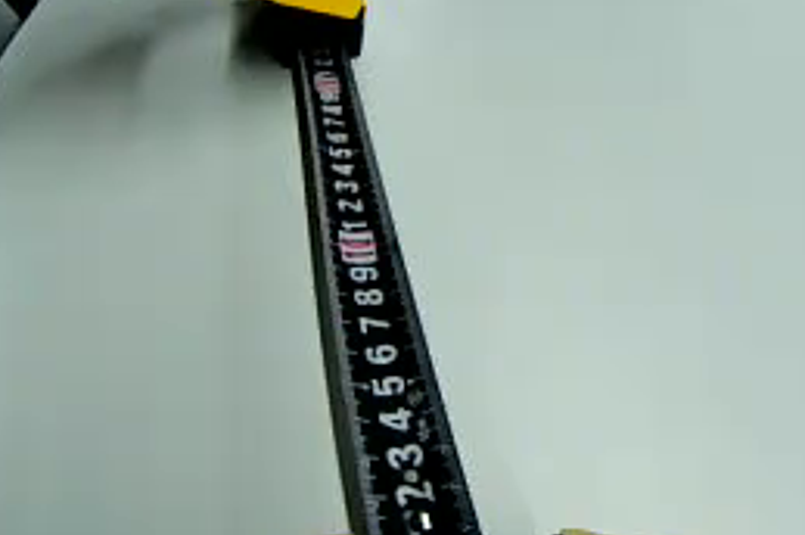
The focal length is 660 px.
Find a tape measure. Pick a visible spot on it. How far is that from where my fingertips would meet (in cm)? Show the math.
Where the fingertips would meet: pixel (485, 527), depth ≈ 12.5 cm
Tape measure: pixel (414, 524), depth ≈ 12.8 cm
Forward = object depth - fingertip depth = 12.8 - 12.5 = 0.3 cm
Right of the fingertips ≈ -1.5 cm
Down from the fingertips ≈ 0.0 cm
Distance = √(forward² + right² + down²) = √(0.3² + (-1.5)² + 0.0²) = 1.5 cm
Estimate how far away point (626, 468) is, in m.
0.150
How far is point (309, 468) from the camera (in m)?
0.150
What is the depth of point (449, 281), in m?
0.194
